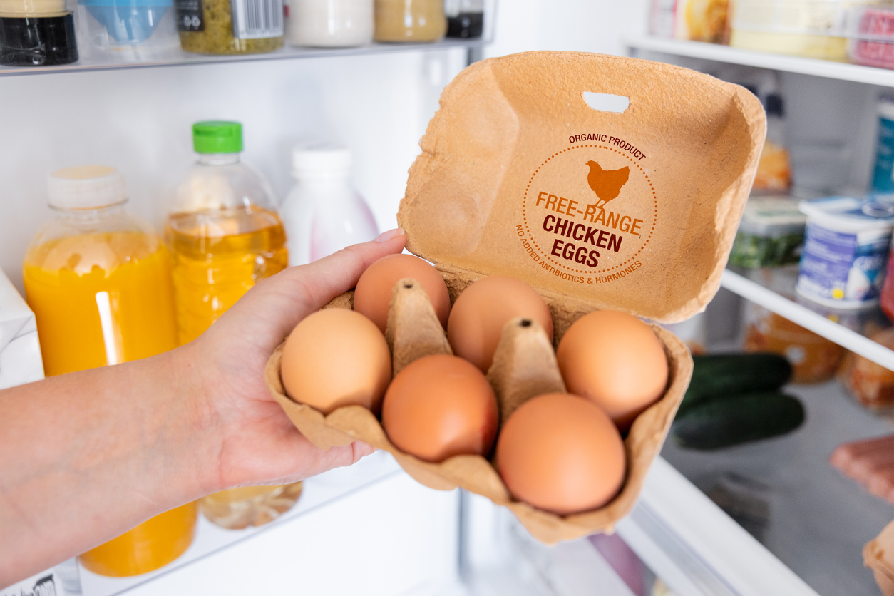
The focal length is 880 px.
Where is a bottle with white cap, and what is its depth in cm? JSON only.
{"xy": [105, 319], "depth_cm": 44.6}
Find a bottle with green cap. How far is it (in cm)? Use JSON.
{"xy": [225, 271], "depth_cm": 49.4}
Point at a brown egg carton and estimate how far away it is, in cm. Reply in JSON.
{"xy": [511, 390], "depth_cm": 33.1}
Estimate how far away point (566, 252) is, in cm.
40.6
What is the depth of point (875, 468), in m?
0.529
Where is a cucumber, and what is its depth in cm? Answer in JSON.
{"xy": [738, 420], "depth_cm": 62.5}
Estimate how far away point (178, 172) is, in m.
0.509
